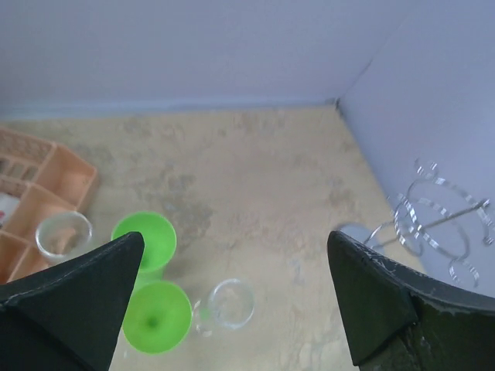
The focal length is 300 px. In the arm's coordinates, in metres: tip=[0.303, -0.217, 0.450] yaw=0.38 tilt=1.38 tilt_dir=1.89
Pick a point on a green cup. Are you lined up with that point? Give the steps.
Green cup: pixel (158, 314)
Where the gripper would land if lowered vertically: (169, 320)
Error right in the image ≈ -0.013 m
Error up in the image ≈ 0.011 m
Image right, in the arm's axes = (cos(yaw), sin(yaw)) = (cos(0.38), sin(0.38)) = (0.929, 0.371)
Image up, in the arm's axes = (-sin(yaw), cos(yaw)) = (-0.371, 0.929)
Move = error right · image right + error up · image up = -0.013 · (0.929, 0.371) + 0.011 · (-0.371, 0.929) = (-0.016, 0.005) m
Goal = tip + move = (0.303, -0.217) + (-0.016, 0.005) = (0.287, -0.212) m
Length of the move = √((-0.016)² + 0.005²) = 0.017 m
Lined up (within 0.02 m)? 0.017 < 0.02, so yes
